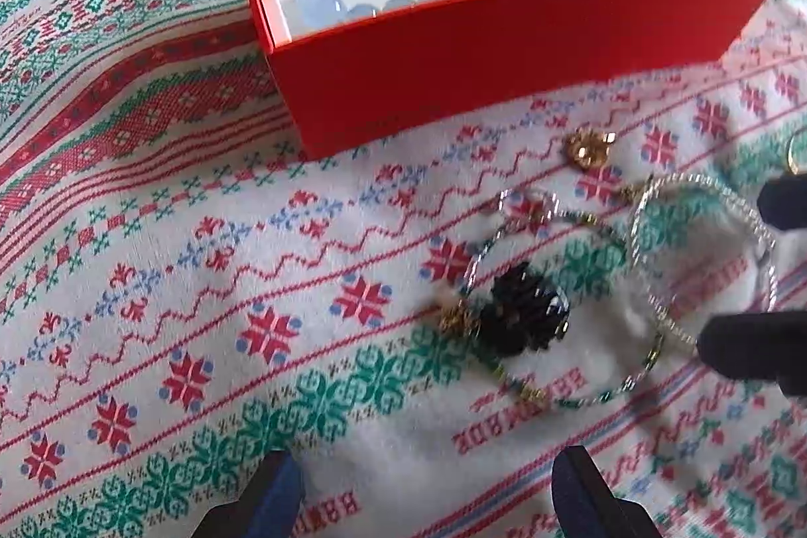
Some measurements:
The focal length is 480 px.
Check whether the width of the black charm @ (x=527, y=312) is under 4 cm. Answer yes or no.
yes

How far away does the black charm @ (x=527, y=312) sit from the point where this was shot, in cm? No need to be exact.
14

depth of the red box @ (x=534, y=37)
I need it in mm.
131

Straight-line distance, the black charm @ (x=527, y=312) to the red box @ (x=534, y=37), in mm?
89

